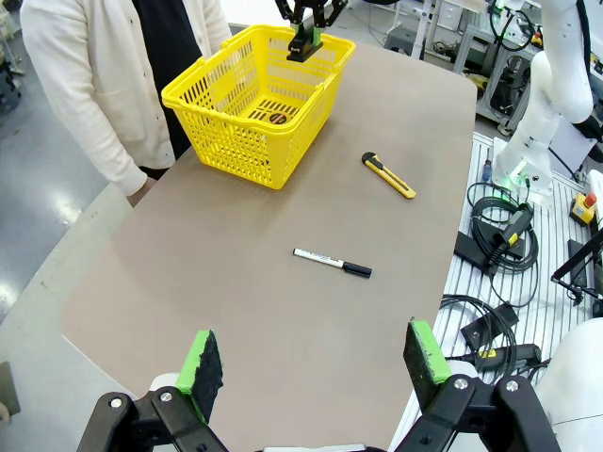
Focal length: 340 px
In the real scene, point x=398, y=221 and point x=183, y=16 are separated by 63.7 centimetres, point to point.
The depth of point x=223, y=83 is 67.2 centimetres.
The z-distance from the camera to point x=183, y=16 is 62.0 centimetres.
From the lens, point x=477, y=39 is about 267.9 centimetres away.
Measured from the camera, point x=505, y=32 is 164.3 centimetres away.
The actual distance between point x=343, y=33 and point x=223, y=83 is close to 295.2 centimetres.
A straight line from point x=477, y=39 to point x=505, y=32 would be 128.3 centimetres long.
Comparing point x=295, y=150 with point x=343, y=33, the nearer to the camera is point x=295, y=150.
